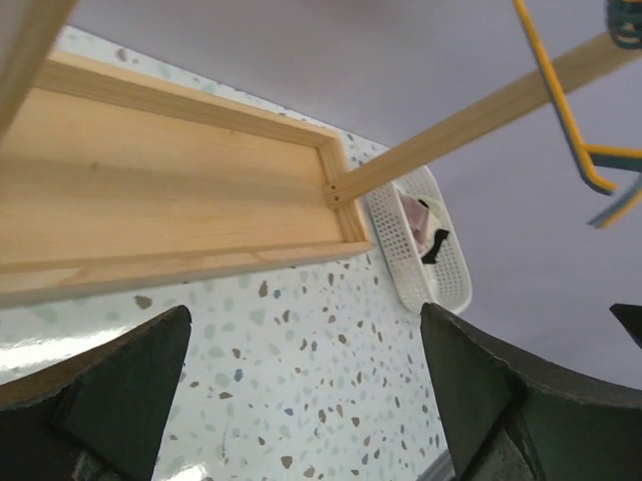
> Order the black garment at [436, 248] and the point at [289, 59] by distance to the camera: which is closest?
point at [289, 59]
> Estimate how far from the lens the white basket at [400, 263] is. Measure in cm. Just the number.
80.2
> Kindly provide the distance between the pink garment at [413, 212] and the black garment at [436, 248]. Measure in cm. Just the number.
13.1
